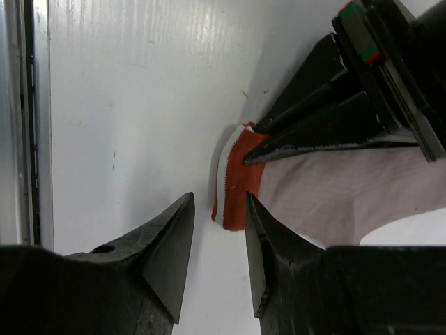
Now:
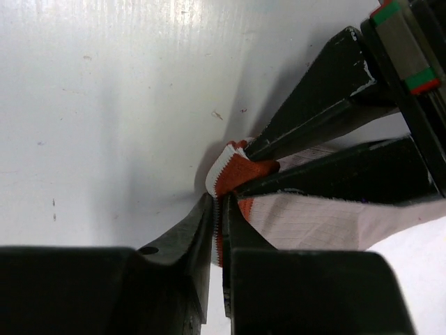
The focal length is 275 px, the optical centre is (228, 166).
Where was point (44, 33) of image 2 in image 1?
[125, 22]
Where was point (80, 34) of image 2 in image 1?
[148, 24]
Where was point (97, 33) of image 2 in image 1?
[160, 24]
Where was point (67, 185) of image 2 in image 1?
[126, 141]
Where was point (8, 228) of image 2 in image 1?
[79, 172]
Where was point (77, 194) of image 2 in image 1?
[133, 149]
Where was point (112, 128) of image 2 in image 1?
[164, 97]
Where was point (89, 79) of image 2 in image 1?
[151, 58]
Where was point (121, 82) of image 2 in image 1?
[174, 62]
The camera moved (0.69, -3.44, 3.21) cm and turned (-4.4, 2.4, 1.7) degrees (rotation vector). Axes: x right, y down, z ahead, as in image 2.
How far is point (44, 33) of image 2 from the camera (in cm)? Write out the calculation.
In image 1: (125, 22)
Lens distortion: small
Corrected for the turn = (125, 22) rotated by (4.4, -2.4, -1.7) degrees = (102, -5)
Disparity in x = 102 - 44 = 58 px
Pixels from centre = 102 - 228 = -126 px
Depth = (focal length × move right - pixels from centre × move ahead) / disparity = (275 × 0.69 - (-126) × 3.21) / 58 = (189.75 - (-404.46)) / 58 = 594.21 / 58 = 10.2 cm
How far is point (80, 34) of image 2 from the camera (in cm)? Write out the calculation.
In image 1: (148, 24)
Lens distortion: small
Corrected for the turn = (148, 24) rotated by (4.4, -2.4, -1.7) degrees = (127, -3)
Disparity in x = 127 - 80 = 47 px
Pixels from centre = 127 - 228 = -101 px
Depth = (focal length × move right - pixels from centre × move ahead) / disparity = (275 × 0.69 - (-101) × 3.21) / 47 = (189.75 - (-324.21)) / 47 = 513.96 / 47 = 10.9 cm
